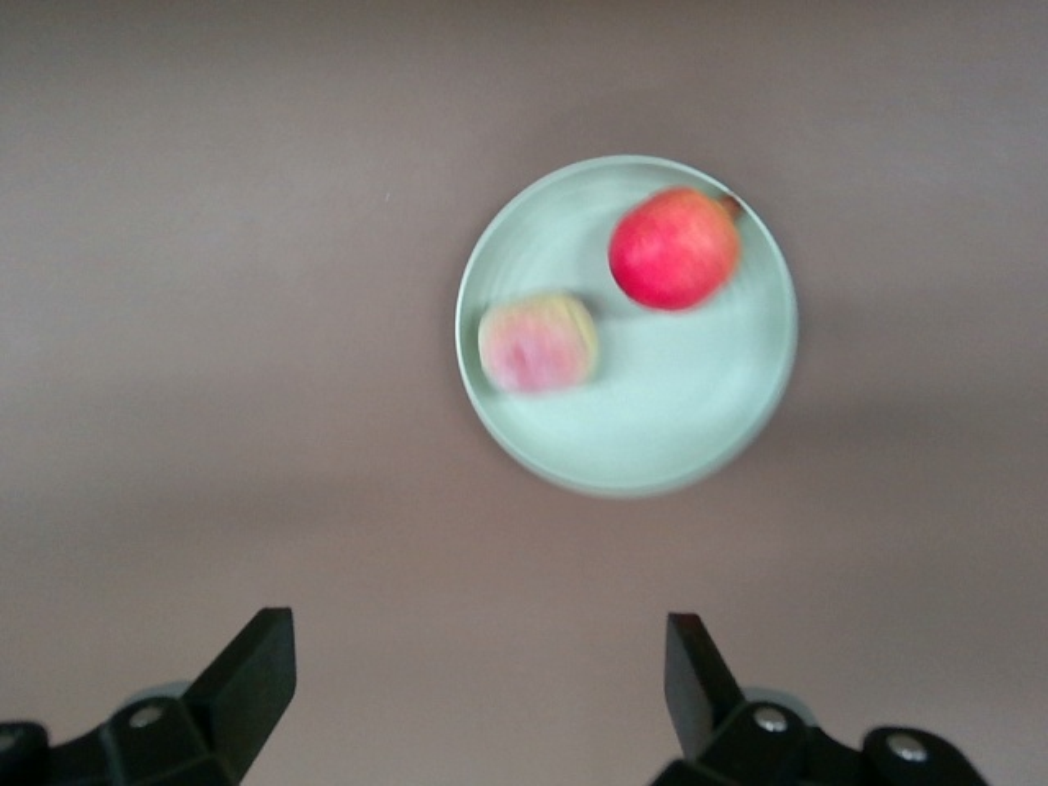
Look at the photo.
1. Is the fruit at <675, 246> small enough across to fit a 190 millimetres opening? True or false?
True
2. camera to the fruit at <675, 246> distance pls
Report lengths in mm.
382 millimetres
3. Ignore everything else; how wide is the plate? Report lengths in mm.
230 millimetres
